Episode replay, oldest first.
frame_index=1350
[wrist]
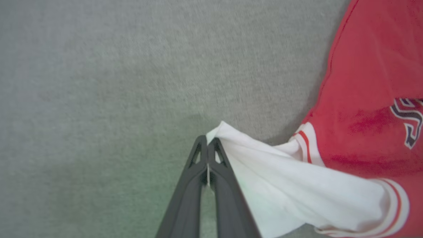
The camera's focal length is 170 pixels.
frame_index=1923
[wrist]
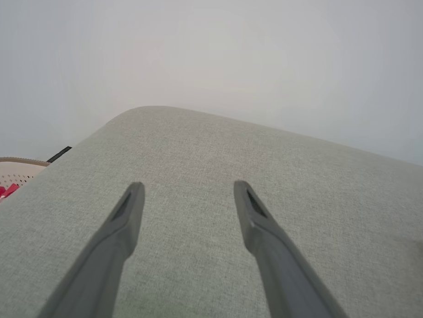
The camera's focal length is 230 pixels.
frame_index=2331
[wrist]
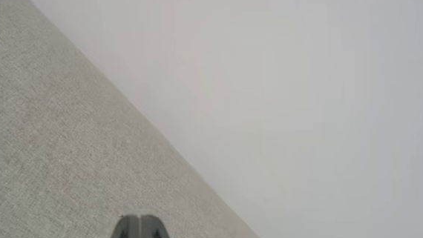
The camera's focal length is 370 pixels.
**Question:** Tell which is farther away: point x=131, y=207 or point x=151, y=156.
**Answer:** point x=151, y=156

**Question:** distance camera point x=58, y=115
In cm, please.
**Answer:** 27 cm

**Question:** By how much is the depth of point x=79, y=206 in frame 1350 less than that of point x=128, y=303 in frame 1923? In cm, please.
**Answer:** 3 cm

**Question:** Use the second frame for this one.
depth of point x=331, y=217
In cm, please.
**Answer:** 23 cm

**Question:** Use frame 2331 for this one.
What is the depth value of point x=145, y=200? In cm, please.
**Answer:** 29 cm

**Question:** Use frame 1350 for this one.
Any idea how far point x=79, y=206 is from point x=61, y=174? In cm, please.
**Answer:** 3 cm

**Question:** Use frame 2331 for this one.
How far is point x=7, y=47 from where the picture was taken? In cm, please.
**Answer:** 27 cm

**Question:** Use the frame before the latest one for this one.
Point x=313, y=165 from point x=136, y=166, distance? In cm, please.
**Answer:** 22 cm

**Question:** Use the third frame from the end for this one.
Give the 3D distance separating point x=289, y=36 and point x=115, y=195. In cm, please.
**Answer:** 20 cm

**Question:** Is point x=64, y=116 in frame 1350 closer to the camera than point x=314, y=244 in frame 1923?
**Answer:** yes

